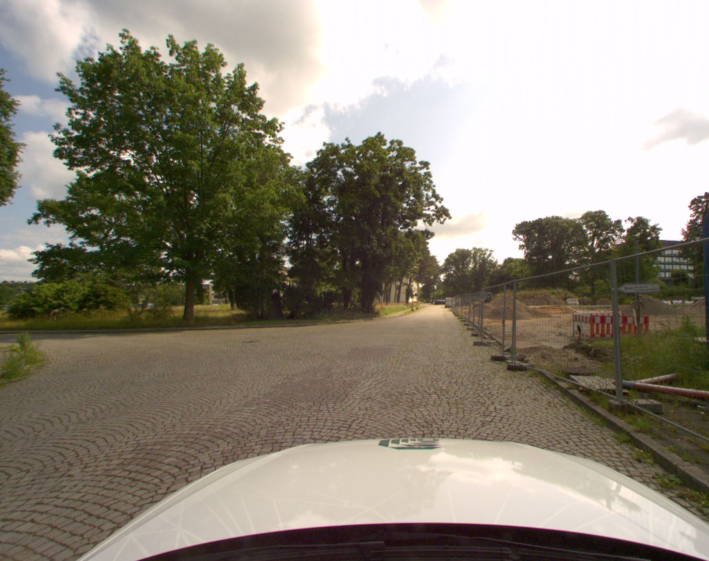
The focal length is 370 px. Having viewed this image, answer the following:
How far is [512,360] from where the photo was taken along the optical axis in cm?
825

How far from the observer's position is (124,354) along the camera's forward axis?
13594 mm

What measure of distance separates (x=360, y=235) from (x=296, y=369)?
84.6 ft

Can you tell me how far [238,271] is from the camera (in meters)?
32.7

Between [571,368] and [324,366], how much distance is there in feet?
17.4

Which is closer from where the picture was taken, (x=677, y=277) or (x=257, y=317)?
(x=677, y=277)

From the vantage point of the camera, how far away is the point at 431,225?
38200 mm

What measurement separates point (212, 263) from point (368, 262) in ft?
43.4

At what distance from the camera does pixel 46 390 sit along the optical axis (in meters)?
8.16

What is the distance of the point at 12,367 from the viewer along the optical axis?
1036 cm

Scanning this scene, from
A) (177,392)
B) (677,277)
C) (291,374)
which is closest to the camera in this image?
(677,277)

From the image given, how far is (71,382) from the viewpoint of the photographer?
346 inches

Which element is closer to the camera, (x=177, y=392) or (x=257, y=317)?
(x=177, y=392)

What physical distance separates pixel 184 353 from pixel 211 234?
16736mm

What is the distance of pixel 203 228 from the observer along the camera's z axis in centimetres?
2533

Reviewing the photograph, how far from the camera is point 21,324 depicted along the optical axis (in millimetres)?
30209

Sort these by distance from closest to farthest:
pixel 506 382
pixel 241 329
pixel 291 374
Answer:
pixel 506 382, pixel 291 374, pixel 241 329

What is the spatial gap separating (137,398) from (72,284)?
3637 cm

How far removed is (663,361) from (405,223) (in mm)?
31995

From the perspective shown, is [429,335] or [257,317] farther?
[257,317]

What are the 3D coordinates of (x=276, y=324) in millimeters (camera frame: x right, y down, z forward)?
(-5404, 3177, 27582)

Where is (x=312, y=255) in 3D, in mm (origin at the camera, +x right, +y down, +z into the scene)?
(-3477, -2190, 33883)

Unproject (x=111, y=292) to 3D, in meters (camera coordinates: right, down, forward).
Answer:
(-21.70, 1.14, 37.09)
